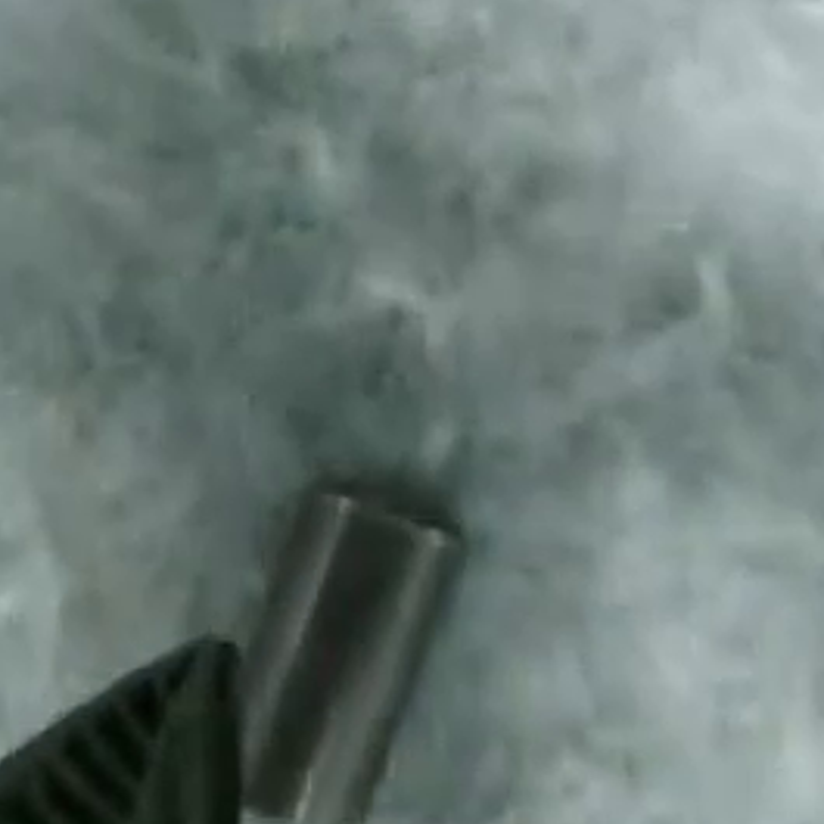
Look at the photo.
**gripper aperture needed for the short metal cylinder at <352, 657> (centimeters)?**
1.8 cm

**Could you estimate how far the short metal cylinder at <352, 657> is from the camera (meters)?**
0.142 m

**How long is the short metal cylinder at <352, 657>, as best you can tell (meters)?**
0.034 m

